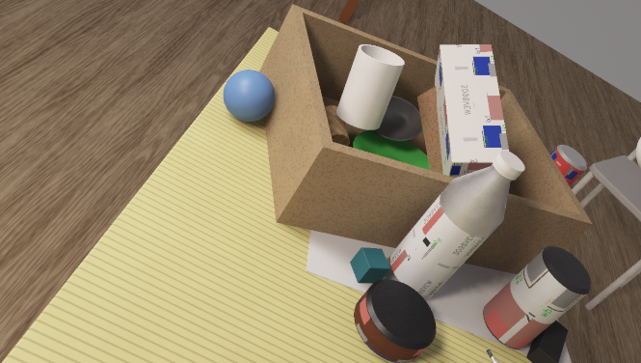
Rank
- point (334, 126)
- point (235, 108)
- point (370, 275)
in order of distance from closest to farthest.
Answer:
point (370, 275) → point (235, 108) → point (334, 126)

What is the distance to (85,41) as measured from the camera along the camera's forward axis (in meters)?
2.214

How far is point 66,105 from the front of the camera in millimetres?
1943

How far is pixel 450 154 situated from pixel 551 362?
0.272 meters

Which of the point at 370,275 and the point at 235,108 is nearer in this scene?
the point at 370,275

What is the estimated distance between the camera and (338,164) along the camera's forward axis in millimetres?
633

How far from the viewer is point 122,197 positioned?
178.2 centimetres

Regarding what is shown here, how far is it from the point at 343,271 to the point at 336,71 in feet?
1.131

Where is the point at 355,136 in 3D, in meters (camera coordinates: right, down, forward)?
(0.051, -0.066, 0.885)

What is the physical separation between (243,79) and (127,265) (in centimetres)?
29.1

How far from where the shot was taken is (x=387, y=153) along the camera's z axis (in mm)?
884

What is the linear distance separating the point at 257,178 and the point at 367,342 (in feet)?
0.780

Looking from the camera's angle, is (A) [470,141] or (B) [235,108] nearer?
(A) [470,141]

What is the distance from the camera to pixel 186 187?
66.0 cm

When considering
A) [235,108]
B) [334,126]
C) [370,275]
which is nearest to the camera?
[370,275]

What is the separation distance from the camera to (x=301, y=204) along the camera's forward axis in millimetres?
668

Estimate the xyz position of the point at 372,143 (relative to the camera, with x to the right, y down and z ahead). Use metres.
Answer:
(0.076, -0.056, 0.871)

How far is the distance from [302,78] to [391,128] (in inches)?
8.66

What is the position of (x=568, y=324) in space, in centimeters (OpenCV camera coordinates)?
(98.2, 56.8, 234.6)

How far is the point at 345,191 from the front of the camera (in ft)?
2.178

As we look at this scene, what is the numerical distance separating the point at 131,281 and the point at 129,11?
7.173ft

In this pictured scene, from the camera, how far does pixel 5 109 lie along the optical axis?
181.6 cm

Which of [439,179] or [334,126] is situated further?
[334,126]
